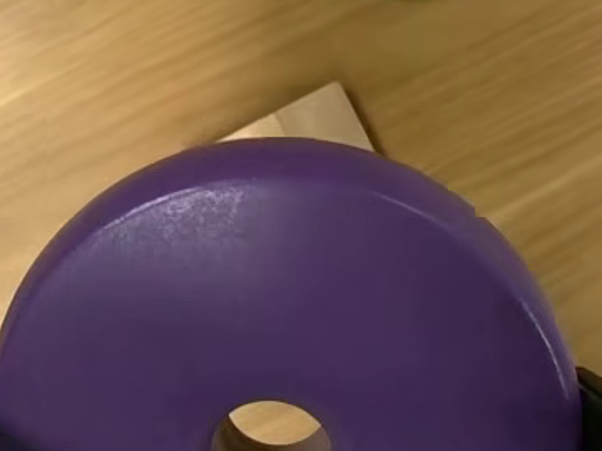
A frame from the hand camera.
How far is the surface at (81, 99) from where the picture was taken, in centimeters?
Maybe 30.0 cm.
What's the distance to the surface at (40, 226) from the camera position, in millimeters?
It's 305 mm away.
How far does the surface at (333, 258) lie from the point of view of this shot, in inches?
Estimated at 2.9 in.
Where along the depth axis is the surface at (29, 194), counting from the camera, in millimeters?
Somewhere near 303 mm.
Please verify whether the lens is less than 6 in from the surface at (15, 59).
no
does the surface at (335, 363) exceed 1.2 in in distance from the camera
yes
